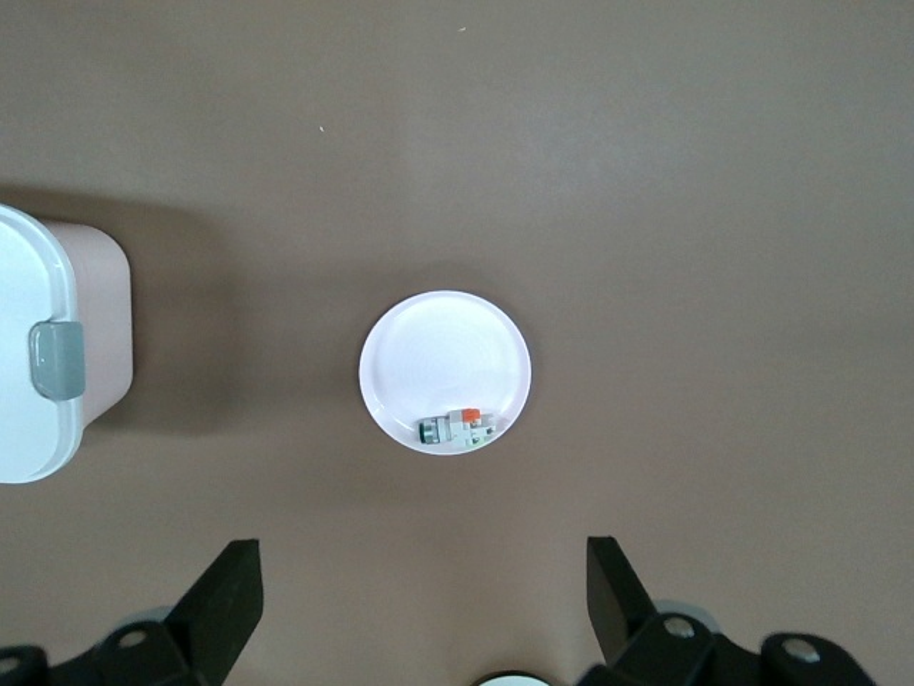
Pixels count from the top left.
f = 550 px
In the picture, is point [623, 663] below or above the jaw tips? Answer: below
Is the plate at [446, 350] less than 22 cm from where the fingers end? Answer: no
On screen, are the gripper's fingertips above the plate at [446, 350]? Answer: no
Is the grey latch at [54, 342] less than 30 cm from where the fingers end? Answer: no
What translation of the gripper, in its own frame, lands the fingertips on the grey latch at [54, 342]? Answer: left: 31.2 cm, up: 3.0 cm and forward: 28.4 cm
